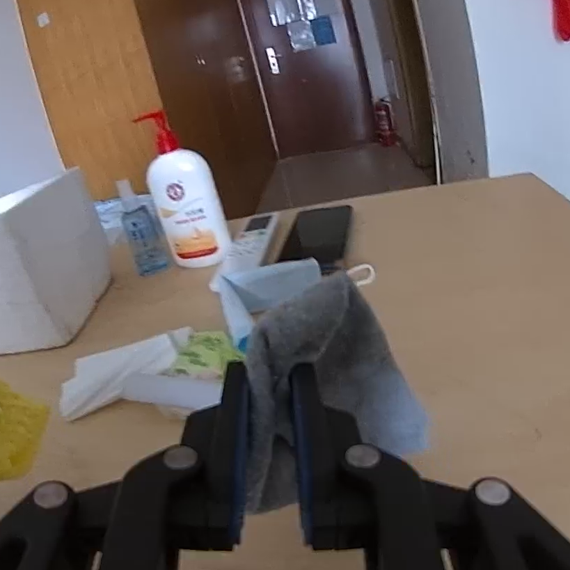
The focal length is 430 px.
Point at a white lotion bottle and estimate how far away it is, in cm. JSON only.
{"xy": [181, 179], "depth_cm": 47.7}
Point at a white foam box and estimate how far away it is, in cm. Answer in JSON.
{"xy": [22, 279], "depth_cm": 39.0}
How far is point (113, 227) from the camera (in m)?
1.629
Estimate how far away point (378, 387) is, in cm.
11.3
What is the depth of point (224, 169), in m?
2.428
